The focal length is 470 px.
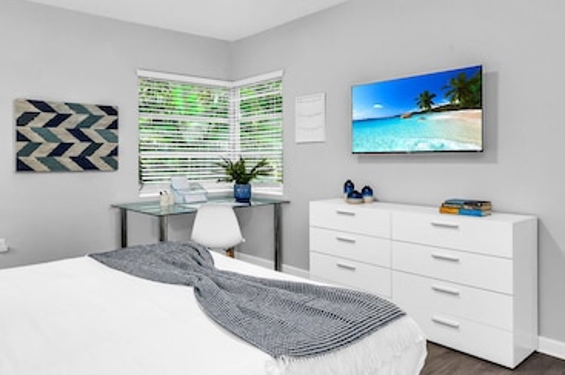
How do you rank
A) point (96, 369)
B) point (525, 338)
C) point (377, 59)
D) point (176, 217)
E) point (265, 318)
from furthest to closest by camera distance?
1. point (176, 217)
2. point (377, 59)
3. point (525, 338)
4. point (265, 318)
5. point (96, 369)

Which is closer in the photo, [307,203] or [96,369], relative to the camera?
[96,369]

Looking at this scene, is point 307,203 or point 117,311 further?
point 307,203

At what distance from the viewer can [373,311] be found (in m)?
1.81

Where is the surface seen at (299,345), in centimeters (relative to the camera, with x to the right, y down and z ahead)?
(4, 48, 149)

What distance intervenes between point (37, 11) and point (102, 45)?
63 cm

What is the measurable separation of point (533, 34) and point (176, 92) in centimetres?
313

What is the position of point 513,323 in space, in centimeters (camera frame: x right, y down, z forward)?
(127, 76, 295)

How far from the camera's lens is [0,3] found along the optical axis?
11.1 feet

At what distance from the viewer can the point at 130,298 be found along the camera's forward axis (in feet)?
6.25

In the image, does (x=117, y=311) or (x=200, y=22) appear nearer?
(x=117, y=311)

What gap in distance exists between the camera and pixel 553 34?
307 centimetres

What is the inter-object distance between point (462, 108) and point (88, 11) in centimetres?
315

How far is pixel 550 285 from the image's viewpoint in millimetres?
3187

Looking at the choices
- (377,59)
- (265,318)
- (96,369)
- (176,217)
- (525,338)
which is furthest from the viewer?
(176,217)

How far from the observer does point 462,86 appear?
3.34 metres

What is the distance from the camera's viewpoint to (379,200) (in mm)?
3987

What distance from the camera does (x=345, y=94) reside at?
419 centimetres

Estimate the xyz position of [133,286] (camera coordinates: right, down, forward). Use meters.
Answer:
(-0.69, 0.45, 2.08)

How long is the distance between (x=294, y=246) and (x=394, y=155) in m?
1.39

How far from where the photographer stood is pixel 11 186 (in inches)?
139

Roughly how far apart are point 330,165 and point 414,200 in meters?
0.86

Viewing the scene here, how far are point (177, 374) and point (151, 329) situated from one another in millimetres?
355
